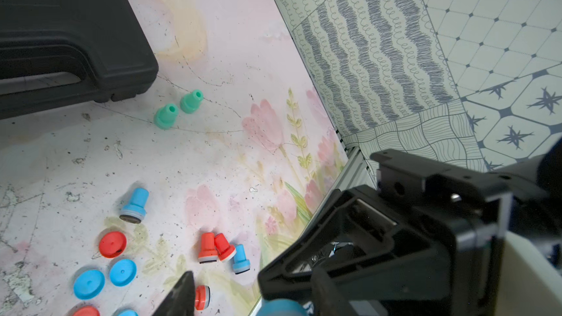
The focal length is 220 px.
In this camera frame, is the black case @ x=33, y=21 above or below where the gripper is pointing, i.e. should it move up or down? up
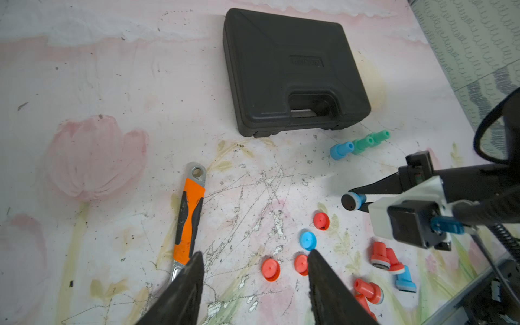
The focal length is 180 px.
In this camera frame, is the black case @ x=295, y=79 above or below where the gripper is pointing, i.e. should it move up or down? up
